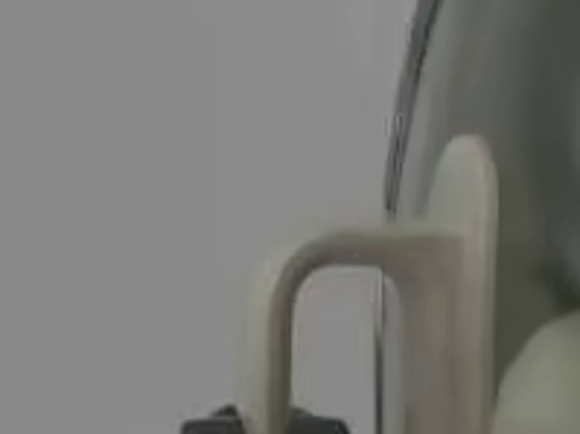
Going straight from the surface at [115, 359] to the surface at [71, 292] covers 4.6 centimeters.
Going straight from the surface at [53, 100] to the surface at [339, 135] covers 16.6 centimeters.
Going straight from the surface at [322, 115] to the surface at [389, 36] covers 6.1 centimeters.
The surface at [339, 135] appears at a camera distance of 56.4 centimeters.
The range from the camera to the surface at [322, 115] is 56.2 centimeters.
